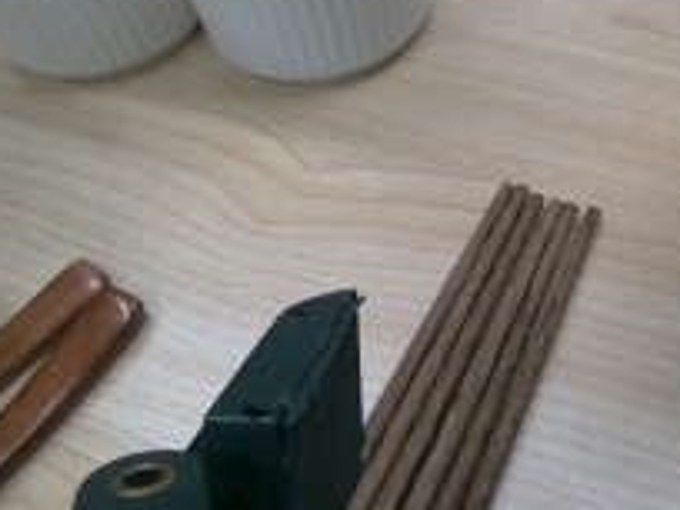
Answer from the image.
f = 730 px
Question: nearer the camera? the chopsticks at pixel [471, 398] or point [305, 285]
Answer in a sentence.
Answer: In the comparison between the chopsticks at pixel [471, 398] and point [305, 285], the closer to the camera is the chopsticks at pixel [471, 398].

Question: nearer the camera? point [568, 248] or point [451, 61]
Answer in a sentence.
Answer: In the comparison between point [568, 248] and point [451, 61], the closer to the camera is point [568, 248].

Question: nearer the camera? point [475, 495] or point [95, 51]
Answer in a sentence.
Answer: In the comparison between point [475, 495] and point [95, 51], the closer to the camera is point [475, 495].

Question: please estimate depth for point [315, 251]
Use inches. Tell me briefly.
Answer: The depth at point [315, 251] is 9 inches.

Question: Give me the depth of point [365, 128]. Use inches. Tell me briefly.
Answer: The z-distance from the camera to point [365, 128] is 10 inches.

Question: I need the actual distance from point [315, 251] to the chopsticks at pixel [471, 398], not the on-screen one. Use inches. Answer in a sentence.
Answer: As the crow flies, point [315, 251] to the chopsticks at pixel [471, 398] is 3 inches.

